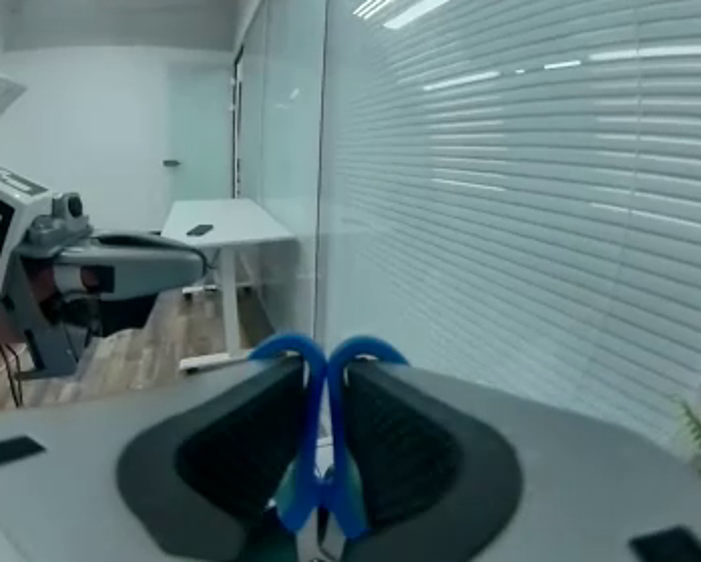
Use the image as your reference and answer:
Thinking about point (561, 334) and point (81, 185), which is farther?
point (81, 185)

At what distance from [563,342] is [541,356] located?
4.7cm

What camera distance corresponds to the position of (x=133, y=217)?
3.014 m

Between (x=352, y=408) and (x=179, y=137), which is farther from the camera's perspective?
(x=179, y=137)

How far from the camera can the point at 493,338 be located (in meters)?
0.524

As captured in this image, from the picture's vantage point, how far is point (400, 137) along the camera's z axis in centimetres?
64.3

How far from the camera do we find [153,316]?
188.5cm

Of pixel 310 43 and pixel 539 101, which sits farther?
pixel 310 43

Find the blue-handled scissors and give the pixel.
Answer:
(324, 472)

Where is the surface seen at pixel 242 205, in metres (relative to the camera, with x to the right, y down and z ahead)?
(-0.733, -0.488, 1.905)

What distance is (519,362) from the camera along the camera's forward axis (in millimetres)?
482

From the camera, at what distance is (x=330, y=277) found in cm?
110.6

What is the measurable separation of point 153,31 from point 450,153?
3.888 metres

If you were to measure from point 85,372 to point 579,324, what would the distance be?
1.994 metres

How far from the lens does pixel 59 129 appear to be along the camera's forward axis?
224.5 cm

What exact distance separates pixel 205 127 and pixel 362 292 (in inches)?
125.35

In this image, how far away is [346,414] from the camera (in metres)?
0.114

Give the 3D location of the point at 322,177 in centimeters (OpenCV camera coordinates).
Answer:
(-10.3, -37.7, 105.8)
